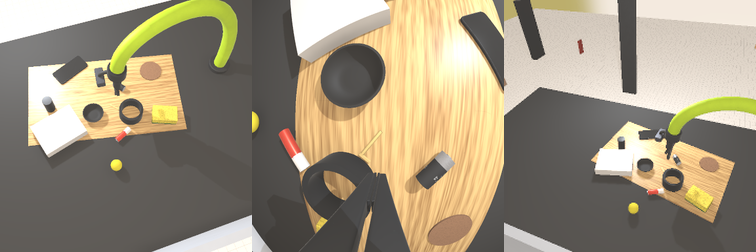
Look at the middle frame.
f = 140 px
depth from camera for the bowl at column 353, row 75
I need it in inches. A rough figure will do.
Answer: 7
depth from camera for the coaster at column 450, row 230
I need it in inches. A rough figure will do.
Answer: 7
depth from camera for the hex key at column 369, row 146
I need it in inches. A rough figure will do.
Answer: 7
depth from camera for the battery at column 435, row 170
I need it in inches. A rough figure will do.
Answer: 6
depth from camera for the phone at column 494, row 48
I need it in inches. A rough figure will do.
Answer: 5
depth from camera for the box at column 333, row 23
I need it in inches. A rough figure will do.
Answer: 5
